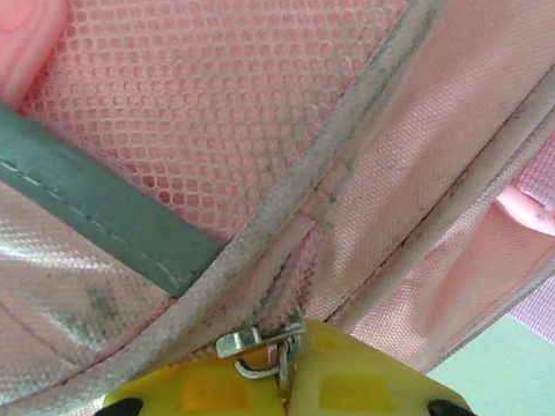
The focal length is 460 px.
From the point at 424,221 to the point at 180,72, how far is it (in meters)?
0.056

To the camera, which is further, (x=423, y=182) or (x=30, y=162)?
(x=423, y=182)

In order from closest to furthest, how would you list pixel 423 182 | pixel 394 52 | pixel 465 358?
pixel 394 52 → pixel 423 182 → pixel 465 358

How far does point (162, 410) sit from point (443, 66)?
0.070 metres

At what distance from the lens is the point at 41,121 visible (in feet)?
0.233

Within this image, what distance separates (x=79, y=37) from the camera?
6.8 cm

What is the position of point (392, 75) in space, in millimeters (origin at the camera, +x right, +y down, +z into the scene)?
(17, -19, 65)

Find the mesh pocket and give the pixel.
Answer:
(223, 49)

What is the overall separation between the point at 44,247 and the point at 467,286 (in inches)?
4.48

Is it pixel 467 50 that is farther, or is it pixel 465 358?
pixel 465 358

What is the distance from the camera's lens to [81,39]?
0.068 meters

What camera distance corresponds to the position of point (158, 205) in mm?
69

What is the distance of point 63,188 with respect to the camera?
2.63 inches

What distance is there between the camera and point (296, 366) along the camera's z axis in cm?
7.4

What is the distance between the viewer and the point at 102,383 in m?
0.068

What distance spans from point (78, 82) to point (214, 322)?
4.3 centimetres

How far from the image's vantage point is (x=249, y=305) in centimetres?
7.1

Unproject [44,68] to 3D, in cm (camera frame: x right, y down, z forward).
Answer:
(-3.7, -2.2, 7.0)
